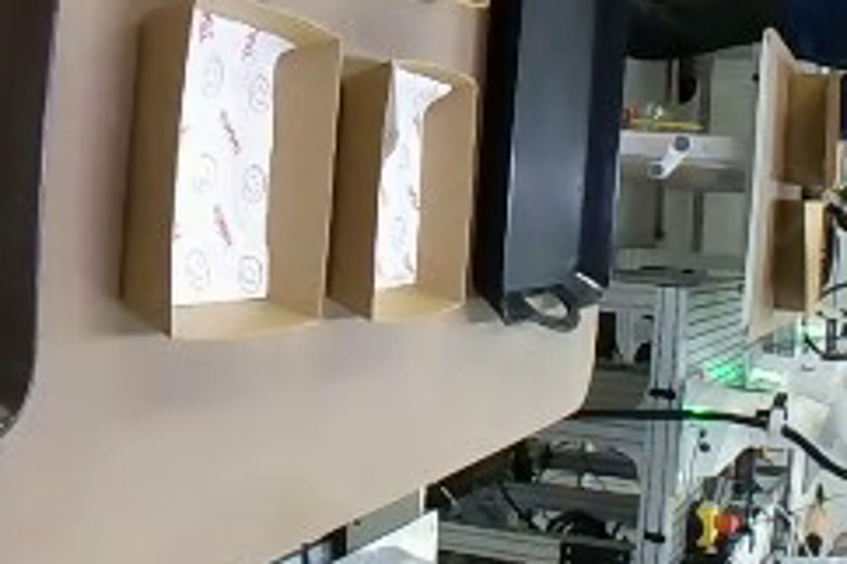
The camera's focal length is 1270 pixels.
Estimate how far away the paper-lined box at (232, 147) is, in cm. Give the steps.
Physical size: about 15.7 cm
Endpoints: (219, 337), (243, 1)
Apparent size = sqrt((243 - 219)^2 + (337 - 1)^2) = 337 px
Distance from the camera = focal length * physical size / apparent size = 1270 * 15.7 / 337 = 59.2 cm
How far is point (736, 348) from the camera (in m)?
2.978
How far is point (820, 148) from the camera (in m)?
2.580
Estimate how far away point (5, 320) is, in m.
0.425
